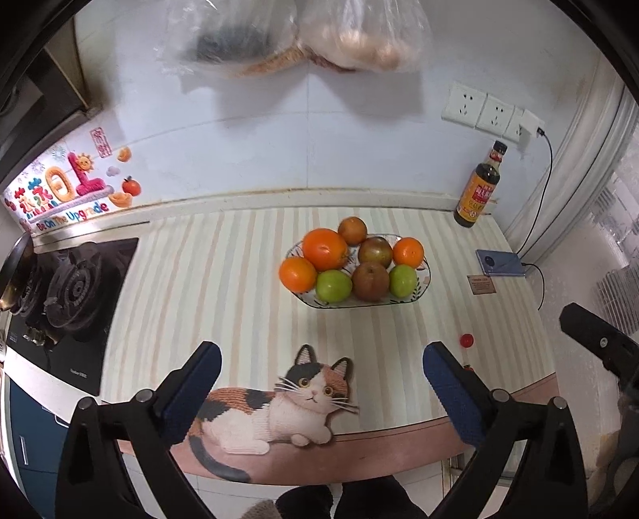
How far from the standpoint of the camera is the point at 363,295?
40.0 cm

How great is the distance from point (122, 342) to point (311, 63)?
2.035 ft

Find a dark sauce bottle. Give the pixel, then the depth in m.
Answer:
[479, 191], 0.472 m

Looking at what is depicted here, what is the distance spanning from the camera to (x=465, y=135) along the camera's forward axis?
42.2 centimetres

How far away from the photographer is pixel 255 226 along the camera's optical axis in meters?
0.536

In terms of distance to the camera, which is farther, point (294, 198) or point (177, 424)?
point (294, 198)

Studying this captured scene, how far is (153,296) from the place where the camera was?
422 millimetres

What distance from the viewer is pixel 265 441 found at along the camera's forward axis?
0.289m

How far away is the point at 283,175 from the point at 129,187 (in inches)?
15.72

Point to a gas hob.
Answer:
(70, 287)

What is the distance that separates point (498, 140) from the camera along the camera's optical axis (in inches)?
16.34

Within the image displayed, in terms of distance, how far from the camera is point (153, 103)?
0.317 m

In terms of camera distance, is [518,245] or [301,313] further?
[518,245]

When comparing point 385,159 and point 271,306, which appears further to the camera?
point 385,159

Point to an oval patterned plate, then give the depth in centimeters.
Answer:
(354, 302), 41.3 centimeters

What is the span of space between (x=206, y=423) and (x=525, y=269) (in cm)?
87.8

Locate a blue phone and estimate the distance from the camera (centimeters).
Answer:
(499,262), 49.4 centimeters

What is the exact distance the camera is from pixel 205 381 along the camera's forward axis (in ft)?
0.283

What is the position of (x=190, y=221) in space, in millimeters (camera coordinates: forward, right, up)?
(543, -315, 97)

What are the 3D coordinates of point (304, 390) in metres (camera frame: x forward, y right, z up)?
(0.342, -0.024, -0.201)

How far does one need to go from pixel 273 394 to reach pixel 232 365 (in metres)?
0.083

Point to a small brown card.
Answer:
(482,284)
